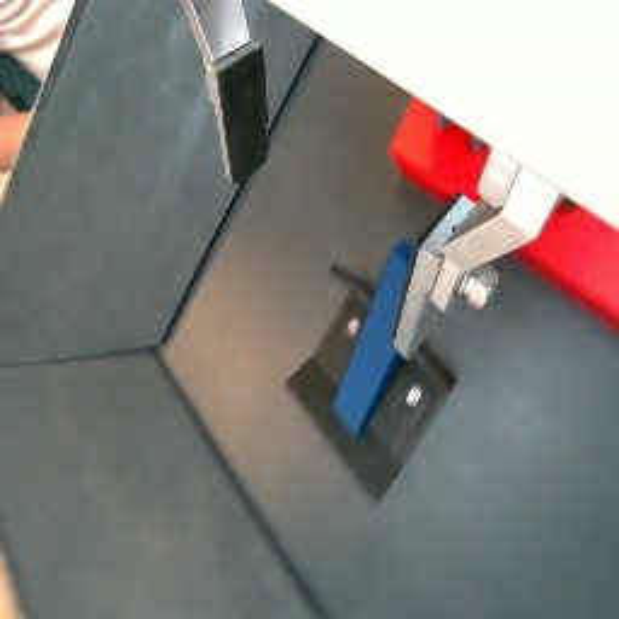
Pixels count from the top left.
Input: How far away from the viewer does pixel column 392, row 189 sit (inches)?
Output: 14.8
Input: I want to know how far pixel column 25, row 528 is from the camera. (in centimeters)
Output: 38.7
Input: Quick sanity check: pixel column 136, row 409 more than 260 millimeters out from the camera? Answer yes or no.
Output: Yes
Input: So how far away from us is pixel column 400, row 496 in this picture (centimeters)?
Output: 35.6
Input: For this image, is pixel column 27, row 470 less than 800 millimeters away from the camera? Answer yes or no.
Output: Yes
